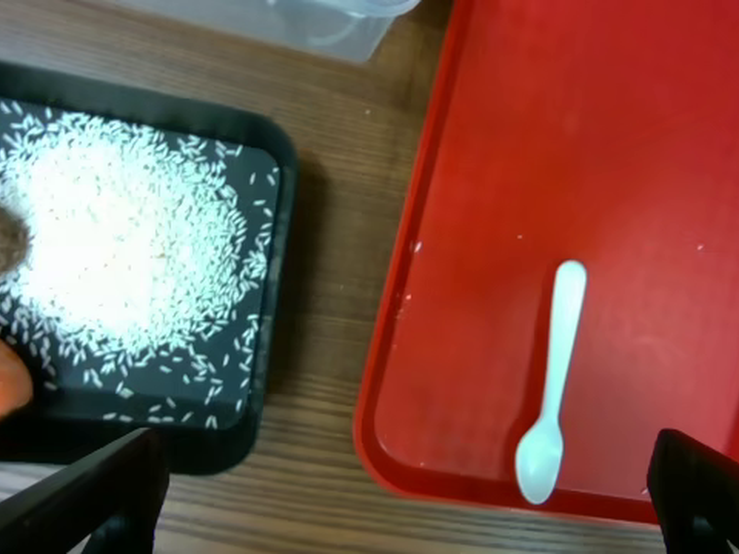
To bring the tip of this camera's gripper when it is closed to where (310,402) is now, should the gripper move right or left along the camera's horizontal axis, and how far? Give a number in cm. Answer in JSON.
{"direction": "left", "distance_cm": 4.3}

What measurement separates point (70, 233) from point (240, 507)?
7.25 inches

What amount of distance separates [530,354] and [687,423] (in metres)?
0.14

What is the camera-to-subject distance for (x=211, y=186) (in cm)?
28.9

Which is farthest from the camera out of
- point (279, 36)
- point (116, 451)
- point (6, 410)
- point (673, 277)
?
point (673, 277)

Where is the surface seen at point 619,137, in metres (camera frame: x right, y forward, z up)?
(0.169, 0.323, 0.094)

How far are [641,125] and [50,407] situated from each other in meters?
0.40

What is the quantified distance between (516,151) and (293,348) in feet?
0.61

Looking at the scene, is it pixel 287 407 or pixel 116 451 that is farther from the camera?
pixel 287 407

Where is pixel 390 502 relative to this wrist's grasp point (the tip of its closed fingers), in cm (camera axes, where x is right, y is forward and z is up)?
(0.7, 22.5, -11.1)

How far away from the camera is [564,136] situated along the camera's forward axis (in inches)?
12.51

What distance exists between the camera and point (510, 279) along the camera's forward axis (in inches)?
12.55

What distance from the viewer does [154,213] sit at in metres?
0.28

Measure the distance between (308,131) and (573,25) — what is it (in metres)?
0.19

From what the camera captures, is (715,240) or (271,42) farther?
(715,240)

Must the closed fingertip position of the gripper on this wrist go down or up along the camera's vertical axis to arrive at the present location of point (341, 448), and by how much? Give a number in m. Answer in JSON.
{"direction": "down", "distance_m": 0.073}

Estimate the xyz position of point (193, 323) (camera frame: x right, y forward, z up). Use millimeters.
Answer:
(-99, 292, -27)

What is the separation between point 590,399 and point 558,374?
4.0 centimetres

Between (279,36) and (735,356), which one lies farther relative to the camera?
(735,356)

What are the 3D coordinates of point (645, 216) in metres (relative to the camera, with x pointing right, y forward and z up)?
(0.191, 0.329, 0.042)

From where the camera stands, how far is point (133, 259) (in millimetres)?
285

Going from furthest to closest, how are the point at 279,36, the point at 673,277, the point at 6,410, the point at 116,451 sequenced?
the point at 673,277 → the point at 279,36 → the point at 6,410 → the point at 116,451

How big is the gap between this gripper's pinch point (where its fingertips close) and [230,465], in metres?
0.19

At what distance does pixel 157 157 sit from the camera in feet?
0.93

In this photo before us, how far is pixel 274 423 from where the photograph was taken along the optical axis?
0.31m

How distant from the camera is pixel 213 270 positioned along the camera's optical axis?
0.957ft

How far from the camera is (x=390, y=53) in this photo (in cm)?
30.1
